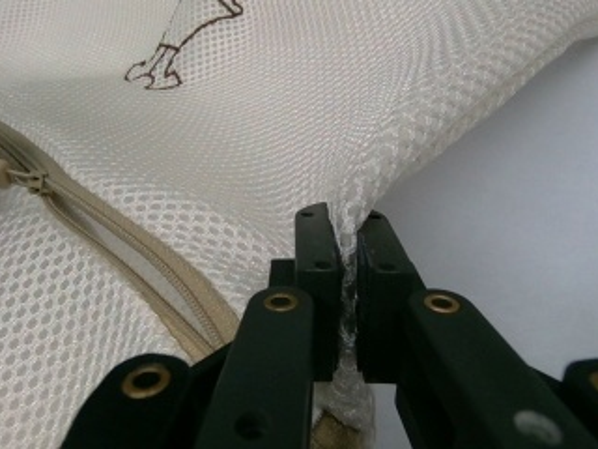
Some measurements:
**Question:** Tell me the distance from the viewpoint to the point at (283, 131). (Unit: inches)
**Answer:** Close to 7.3 inches.

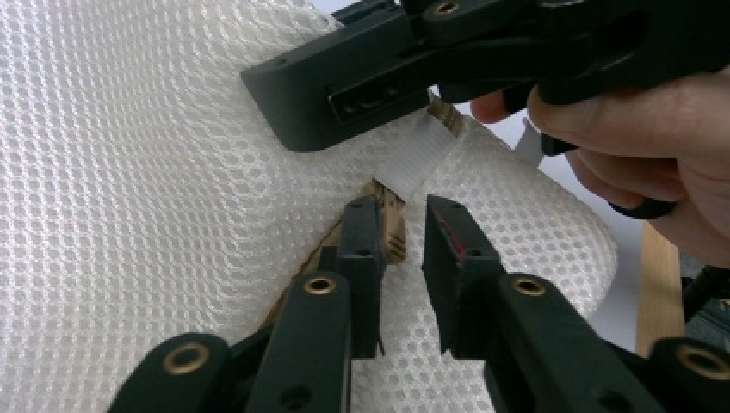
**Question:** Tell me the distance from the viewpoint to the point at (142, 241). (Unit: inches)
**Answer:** Close to 5.2 inches.

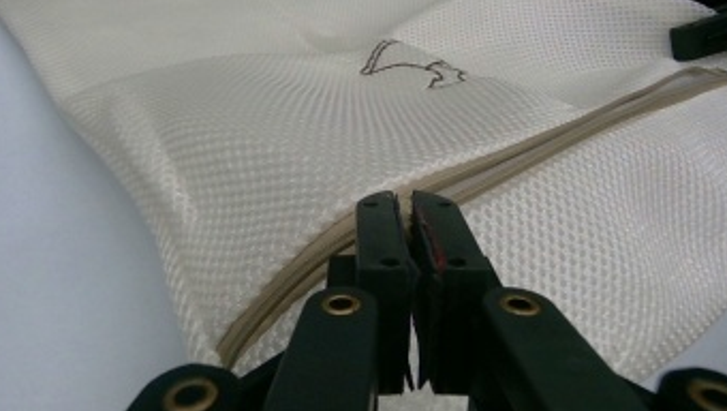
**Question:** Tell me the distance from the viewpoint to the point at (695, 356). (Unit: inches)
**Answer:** Close to 8.8 inches.

